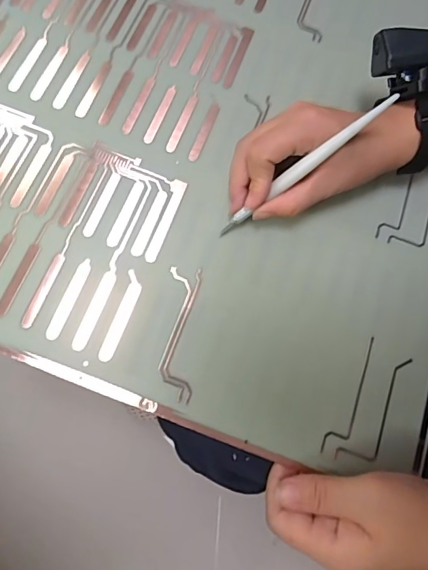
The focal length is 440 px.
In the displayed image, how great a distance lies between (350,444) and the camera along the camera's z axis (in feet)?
1.045

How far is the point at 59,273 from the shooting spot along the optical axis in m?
0.314

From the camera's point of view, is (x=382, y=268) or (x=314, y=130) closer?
(x=314, y=130)

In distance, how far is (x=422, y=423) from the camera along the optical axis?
1.072 ft

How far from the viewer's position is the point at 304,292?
1.087ft

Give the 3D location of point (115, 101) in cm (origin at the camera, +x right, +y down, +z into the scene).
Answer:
(-7.8, -14.9, 33.7)

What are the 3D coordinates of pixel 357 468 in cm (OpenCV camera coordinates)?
(9.6, 11.7, 31.6)

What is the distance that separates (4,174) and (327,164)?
23.3 cm

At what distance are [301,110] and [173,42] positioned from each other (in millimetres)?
145

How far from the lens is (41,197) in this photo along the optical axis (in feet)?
1.047

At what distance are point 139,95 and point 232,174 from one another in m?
0.108

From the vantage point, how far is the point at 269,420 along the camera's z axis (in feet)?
1.032

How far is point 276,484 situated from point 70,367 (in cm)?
15.0

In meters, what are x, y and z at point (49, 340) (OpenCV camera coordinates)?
(-0.109, 0.033, 0.306)

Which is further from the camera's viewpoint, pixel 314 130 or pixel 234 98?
pixel 234 98

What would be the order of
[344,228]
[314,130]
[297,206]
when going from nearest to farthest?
[314,130] → [297,206] → [344,228]

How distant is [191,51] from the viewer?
0.347 meters

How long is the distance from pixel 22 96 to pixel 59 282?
0.505 feet

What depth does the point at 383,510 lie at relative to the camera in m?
0.272

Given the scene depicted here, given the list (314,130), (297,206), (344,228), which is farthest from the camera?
(344,228)

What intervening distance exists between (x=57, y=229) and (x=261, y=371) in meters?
0.175

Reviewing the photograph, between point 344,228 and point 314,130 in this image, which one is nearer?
point 314,130

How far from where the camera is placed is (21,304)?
1.009ft
